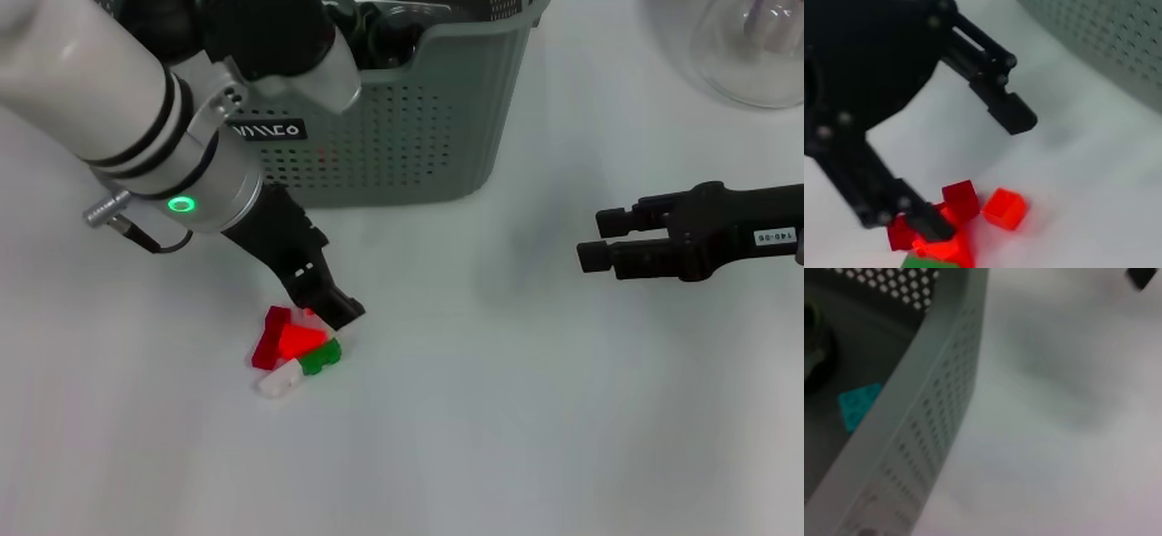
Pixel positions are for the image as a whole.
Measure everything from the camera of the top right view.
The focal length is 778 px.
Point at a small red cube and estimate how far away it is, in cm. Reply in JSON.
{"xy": [1004, 206], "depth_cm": 37.3}
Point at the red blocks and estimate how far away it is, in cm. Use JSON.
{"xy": [941, 249], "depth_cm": 36.9}
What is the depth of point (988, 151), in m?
0.428
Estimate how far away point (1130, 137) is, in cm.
39.0
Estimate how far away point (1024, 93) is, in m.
0.453
